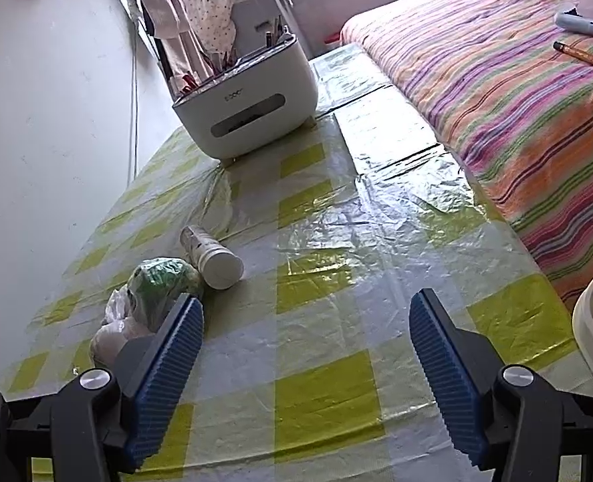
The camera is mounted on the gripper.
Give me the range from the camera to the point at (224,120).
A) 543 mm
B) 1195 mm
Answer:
A
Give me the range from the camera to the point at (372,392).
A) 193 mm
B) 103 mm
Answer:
A
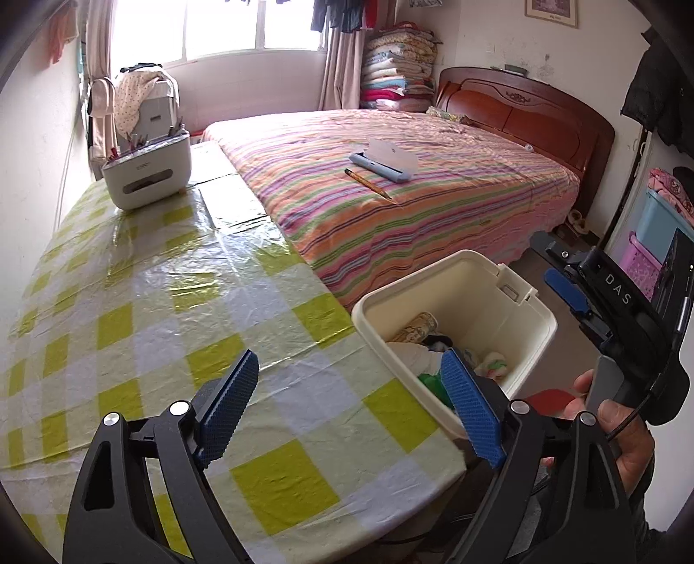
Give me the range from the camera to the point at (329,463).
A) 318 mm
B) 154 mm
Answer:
B
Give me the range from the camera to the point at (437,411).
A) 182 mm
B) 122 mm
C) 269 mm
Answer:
A
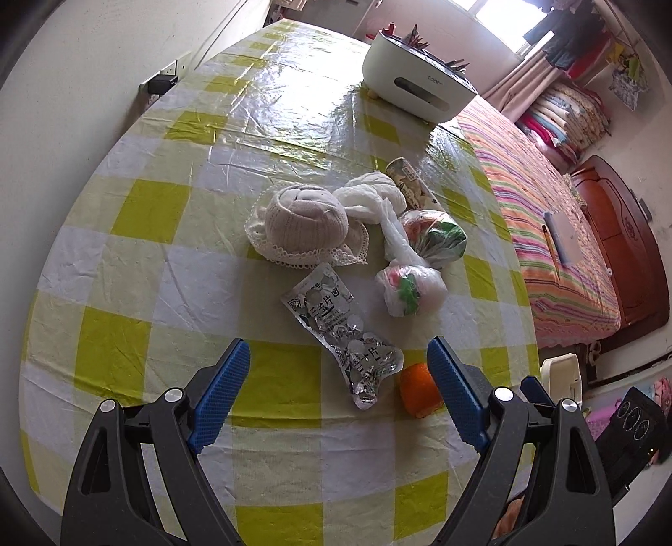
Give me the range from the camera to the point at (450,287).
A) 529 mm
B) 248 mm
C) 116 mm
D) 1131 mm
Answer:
B
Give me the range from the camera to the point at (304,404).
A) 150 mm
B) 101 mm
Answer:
A
